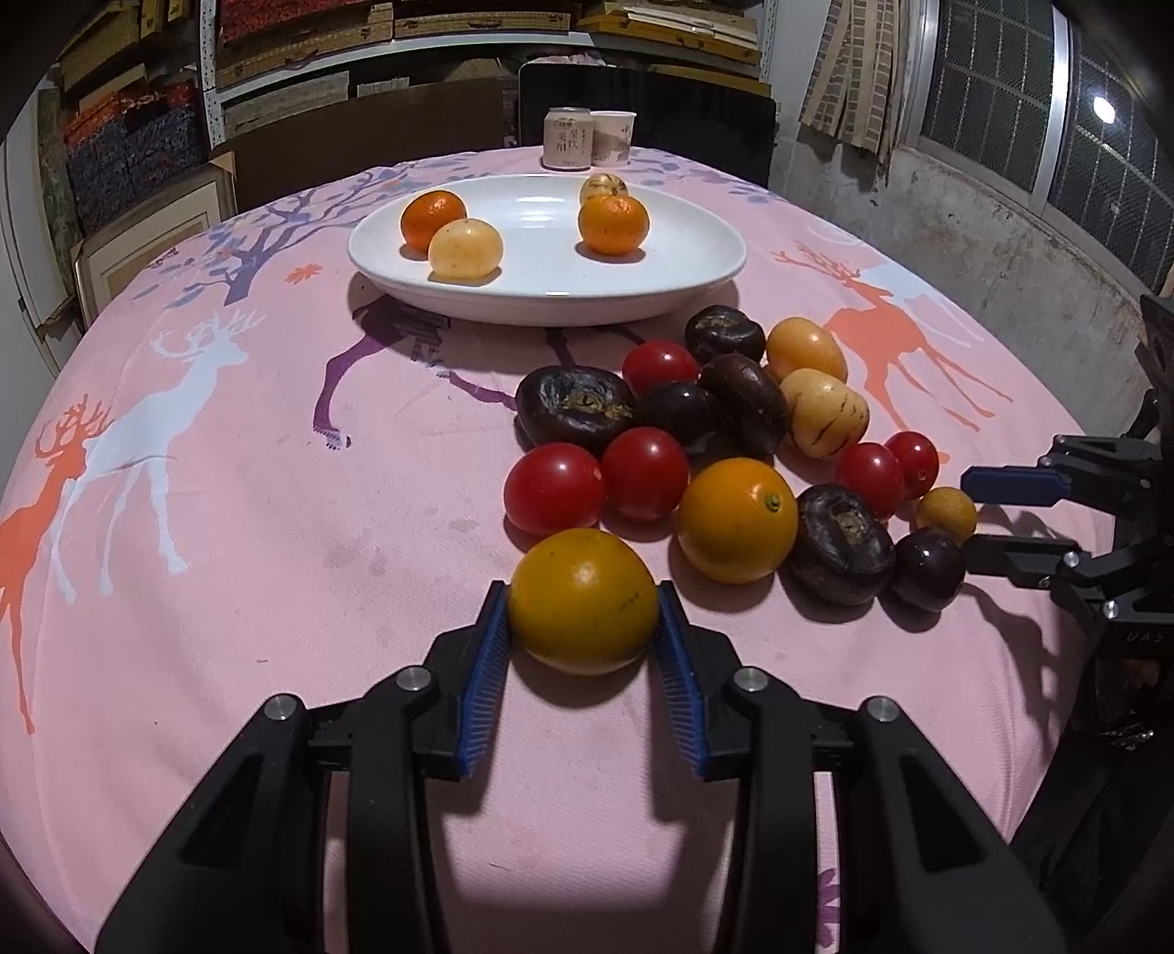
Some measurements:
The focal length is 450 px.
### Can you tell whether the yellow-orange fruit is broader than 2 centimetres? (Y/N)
Y

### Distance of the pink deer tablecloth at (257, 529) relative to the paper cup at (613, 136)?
62.4 centimetres

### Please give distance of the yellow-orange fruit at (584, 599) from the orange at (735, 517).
4.7 centimetres

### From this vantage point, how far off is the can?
45.6 centimetres

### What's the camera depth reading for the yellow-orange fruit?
9.7 centimetres

